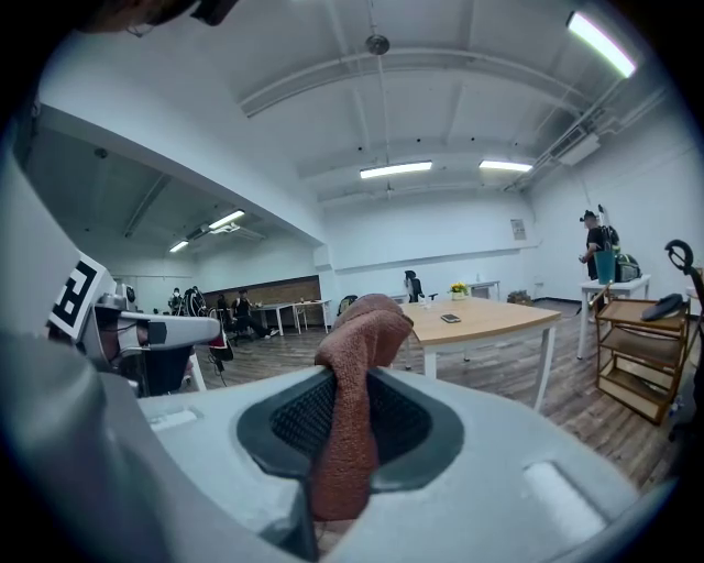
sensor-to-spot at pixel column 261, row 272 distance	14.8 ft
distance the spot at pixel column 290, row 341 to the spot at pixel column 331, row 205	11.0 ft
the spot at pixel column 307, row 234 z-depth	10.1 ft
